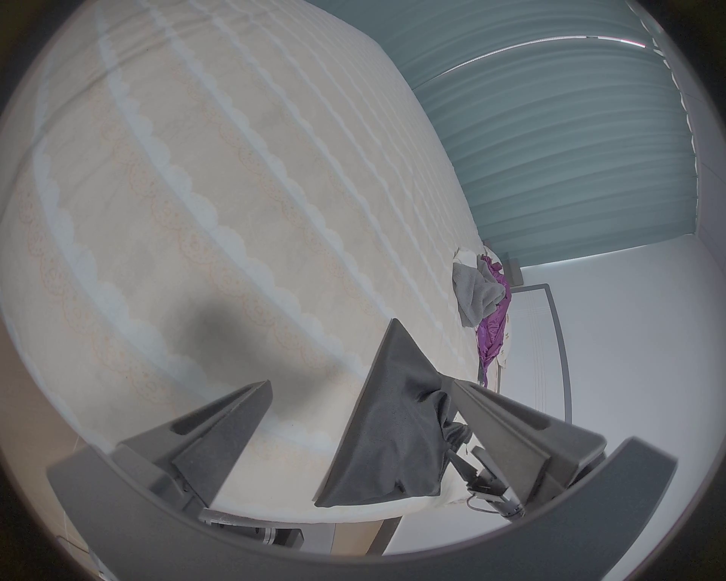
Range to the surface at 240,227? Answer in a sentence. The camera sees the surface at 240,227 at a depth of 0.118 meters.
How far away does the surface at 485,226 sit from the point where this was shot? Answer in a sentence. In camera coordinates, the surface at 485,226 has a depth of 1.437 meters.
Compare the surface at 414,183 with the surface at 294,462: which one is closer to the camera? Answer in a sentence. The nearer to the camera, of the surface at 414,183 and the surface at 294,462, is the surface at 294,462.
